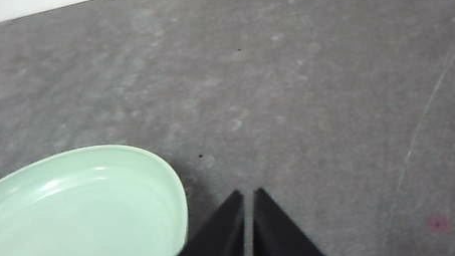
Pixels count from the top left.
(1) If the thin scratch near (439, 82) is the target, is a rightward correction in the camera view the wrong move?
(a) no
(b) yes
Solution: a
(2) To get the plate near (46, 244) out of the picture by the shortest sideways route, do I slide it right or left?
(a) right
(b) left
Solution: b
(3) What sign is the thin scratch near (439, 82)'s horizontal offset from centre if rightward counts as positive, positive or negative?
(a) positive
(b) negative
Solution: a
